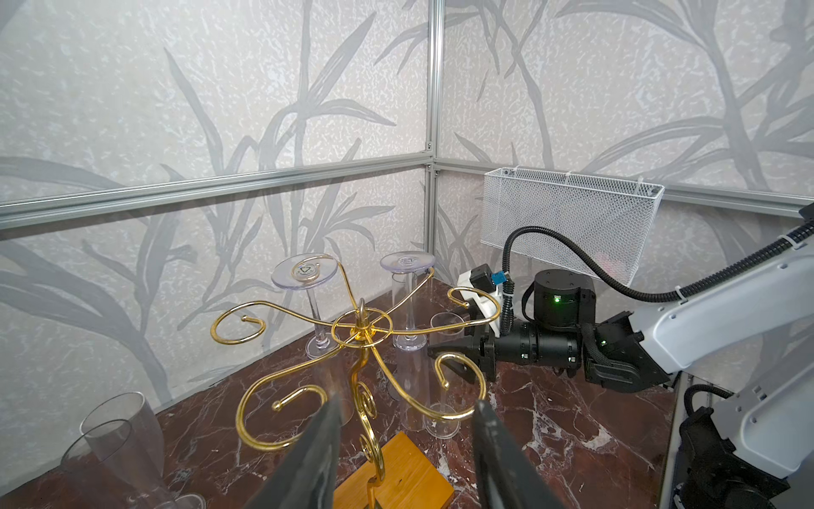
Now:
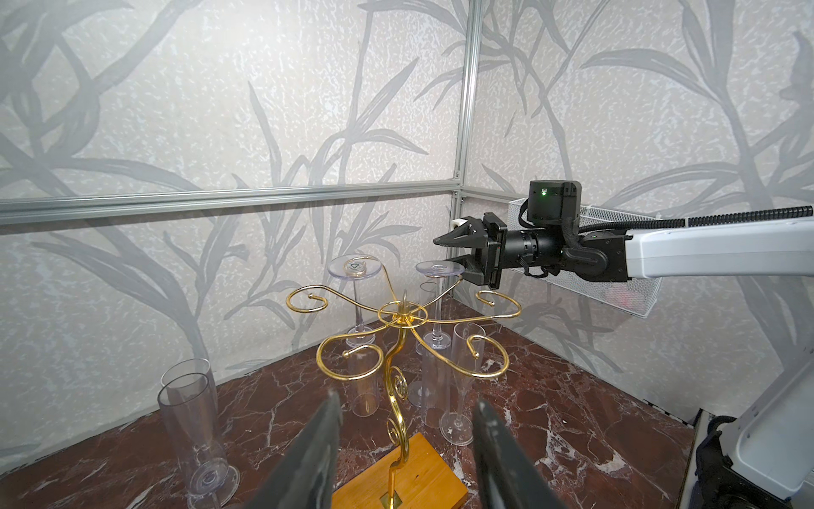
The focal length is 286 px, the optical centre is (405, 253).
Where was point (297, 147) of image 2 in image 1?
[240, 126]
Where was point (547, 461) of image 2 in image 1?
[534, 444]
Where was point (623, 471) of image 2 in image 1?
[609, 445]
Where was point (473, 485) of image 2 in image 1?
[460, 481]
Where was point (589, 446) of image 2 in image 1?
[575, 423]
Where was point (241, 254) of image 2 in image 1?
[187, 256]
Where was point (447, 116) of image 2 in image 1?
[414, 81]
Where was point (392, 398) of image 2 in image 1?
[362, 415]
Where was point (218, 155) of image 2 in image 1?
[138, 143]
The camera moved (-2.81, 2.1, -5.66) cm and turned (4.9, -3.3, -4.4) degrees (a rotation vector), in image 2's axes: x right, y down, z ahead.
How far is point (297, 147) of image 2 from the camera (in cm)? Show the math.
Same point in image 1: (240, 126)
Lens distortion: small, but non-square pixels can throw off triangulation
Estimated depth ~ 66.1 cm
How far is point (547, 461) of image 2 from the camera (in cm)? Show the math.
Same point in image 1: (534, 444)
Lens distortion: small, but non-square pixels can throw off triangulation
Estimated depth ~ 51.3 cm
